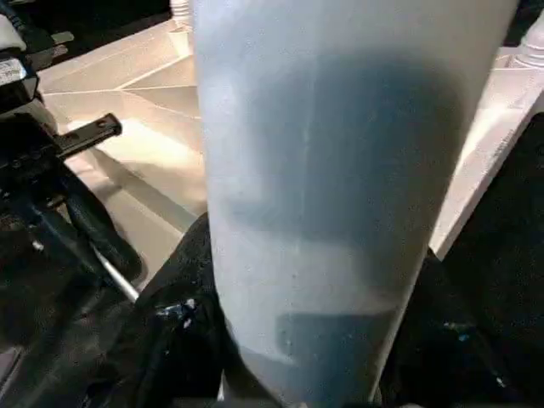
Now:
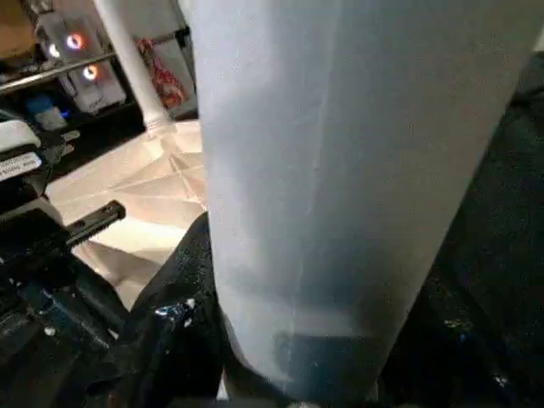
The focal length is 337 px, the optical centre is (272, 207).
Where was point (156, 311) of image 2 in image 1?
on the gripper
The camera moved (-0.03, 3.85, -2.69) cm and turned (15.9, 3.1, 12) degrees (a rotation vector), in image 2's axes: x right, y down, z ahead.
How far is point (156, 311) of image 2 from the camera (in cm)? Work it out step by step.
Same point in image 1: it moves with the camera, so can't triangulate
Depth by eye ≈ 6.4 cm
